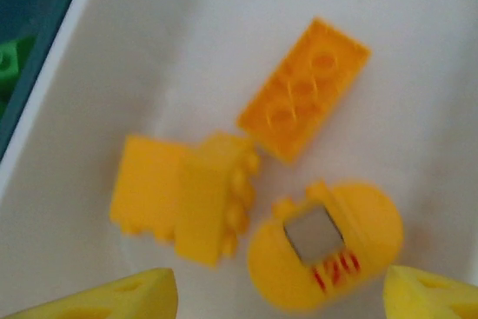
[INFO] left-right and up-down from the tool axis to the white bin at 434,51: 0.08 m to the right / 0.05 m up.
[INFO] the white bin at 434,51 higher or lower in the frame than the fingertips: Higher.
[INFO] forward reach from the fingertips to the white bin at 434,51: 0.11 m.
